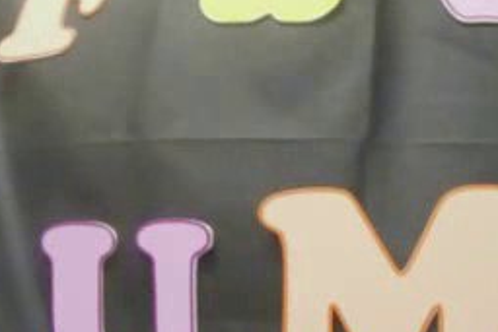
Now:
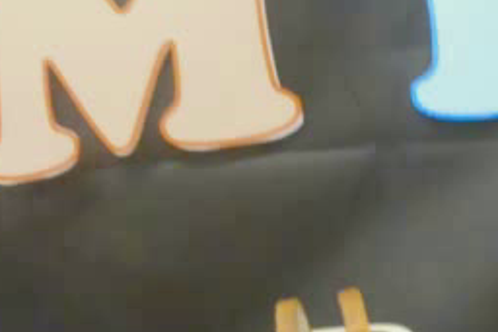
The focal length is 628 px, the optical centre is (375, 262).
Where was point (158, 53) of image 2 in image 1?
[428, 314]
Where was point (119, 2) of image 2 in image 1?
[398, 264]
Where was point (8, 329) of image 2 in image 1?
out of view
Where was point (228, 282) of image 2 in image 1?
out of view
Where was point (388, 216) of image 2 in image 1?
out of view
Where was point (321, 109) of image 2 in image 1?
out of view
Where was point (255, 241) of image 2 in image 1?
out of view
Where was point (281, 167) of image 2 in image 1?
out of view
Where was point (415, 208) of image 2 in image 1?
out of view
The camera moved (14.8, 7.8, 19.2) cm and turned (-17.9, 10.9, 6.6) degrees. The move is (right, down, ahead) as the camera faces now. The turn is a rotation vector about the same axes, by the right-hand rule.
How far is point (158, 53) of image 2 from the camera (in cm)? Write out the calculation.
Match in image 1: (428, 314)
Lens distortion: too large to triangulate
Depth: about 64.5 cm
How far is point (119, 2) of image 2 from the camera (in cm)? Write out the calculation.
Match in image 1: (398, 264)
Lens distortion: too large to triangulate
Depth: about 62.3 cm
